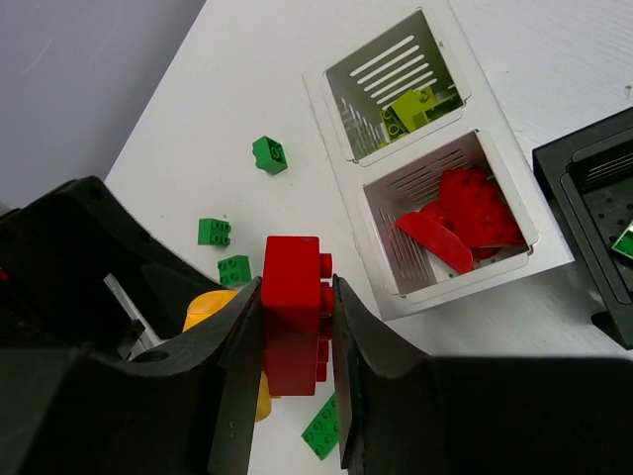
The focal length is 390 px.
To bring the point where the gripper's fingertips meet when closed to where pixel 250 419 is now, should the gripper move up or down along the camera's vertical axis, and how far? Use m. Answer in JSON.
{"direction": "down", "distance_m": 0.031}

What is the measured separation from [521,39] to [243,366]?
0.372 meters

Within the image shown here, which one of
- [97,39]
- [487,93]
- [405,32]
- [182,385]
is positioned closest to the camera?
[182,385]

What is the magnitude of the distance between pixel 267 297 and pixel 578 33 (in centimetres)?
35.0

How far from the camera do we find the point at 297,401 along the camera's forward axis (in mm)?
409

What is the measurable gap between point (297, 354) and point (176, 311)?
9.2 cm

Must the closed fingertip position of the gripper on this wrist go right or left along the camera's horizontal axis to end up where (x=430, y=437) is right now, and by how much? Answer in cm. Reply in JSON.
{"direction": "right", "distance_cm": 1.6}

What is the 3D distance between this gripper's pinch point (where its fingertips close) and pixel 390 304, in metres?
0.101

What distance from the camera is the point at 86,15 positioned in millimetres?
503

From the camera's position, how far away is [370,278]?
0.244 metres

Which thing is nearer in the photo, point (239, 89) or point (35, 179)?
point (239, 89)

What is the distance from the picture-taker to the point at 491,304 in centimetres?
32.5

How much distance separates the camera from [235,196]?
480 mm

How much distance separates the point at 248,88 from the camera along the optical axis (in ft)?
1.600

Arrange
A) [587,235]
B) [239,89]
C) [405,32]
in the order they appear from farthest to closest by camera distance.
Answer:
[239,89]
[405,32]
[587,235]

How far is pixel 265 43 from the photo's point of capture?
48.2cm

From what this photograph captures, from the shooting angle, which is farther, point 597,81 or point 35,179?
point 35,179

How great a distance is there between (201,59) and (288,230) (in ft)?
0.963

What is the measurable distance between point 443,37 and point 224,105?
34.3cm

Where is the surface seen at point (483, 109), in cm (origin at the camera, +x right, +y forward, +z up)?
(9.4, 21.7, 7.6)

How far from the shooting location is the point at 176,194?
0.536m

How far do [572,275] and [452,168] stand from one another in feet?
0.437

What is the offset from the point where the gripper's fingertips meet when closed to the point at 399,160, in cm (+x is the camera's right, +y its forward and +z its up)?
(5.7, 9.0, 6.7)

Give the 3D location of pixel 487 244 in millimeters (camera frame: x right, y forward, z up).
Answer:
(106, 241, -1)

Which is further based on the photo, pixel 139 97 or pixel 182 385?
pixel 139 97

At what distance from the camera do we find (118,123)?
62.2 centimetres

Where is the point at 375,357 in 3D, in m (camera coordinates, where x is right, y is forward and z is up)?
(0.011, 0.075, -0.022)
